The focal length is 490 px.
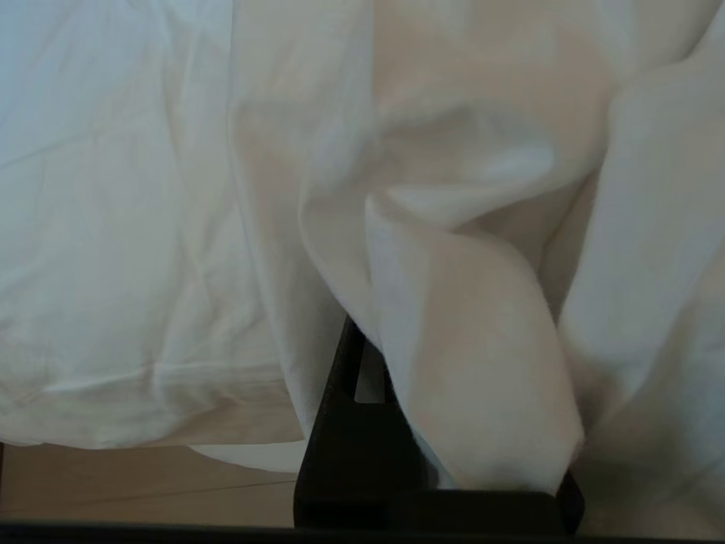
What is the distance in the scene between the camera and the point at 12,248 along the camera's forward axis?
1.006 feet

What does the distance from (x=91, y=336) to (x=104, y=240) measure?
0.189ft

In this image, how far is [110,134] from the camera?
0.291 meters

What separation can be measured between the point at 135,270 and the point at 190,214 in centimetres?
4.7

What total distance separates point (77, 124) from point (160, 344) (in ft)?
0.494

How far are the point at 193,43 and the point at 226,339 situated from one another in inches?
6.78

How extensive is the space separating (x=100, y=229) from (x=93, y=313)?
4.9 cm

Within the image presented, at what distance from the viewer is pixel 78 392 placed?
0.310 metres

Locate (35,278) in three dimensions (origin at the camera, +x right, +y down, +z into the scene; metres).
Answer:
(-0.200, 0.004, 0.298)

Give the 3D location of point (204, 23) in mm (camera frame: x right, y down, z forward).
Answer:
(-92, -145, 287)

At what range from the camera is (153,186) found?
271mm

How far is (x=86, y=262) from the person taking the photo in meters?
0.284

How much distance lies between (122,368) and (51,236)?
0.300 ft

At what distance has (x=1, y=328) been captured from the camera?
12.20 inches

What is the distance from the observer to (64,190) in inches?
11.66

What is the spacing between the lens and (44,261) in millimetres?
296

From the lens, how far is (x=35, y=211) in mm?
303

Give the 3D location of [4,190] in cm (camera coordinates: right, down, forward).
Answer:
(-23.2, -5.3, 31.7)
